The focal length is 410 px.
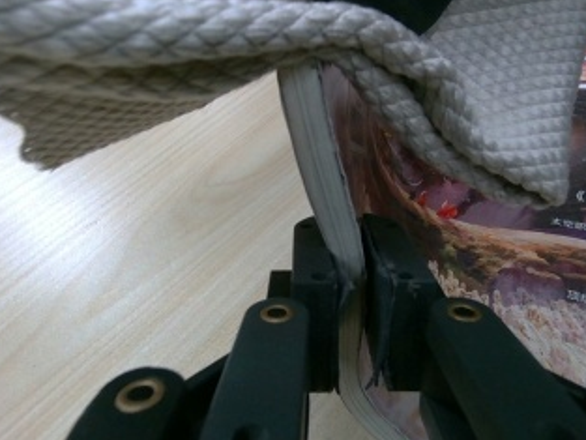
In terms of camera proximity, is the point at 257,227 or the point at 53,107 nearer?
the point at 53,107

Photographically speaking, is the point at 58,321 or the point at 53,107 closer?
the point at 53,107

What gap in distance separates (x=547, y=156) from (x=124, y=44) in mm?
93

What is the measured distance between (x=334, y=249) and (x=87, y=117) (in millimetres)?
57

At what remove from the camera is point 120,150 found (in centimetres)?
26.6

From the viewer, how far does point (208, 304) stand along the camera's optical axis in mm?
178

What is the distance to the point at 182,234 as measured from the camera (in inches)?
8.17

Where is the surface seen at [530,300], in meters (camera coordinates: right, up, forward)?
(0.080, -0.027, 0.133)

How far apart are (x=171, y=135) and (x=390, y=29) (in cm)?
21.9

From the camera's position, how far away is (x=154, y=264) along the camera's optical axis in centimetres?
19.8

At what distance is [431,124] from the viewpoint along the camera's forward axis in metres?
0.077

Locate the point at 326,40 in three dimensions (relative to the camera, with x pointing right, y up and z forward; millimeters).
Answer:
(6, 30, 68)

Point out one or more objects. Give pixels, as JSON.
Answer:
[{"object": "grey quilted cloth", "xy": [478, 98]}]

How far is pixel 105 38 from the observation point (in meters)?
0.064

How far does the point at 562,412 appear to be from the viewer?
0.155ft

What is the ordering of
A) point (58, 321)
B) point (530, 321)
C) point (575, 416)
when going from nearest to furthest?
point (575, 416), point (530, 321), point (58, 321)

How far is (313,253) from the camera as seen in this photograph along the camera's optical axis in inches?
3.38

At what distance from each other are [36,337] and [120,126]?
14.1 centimetres
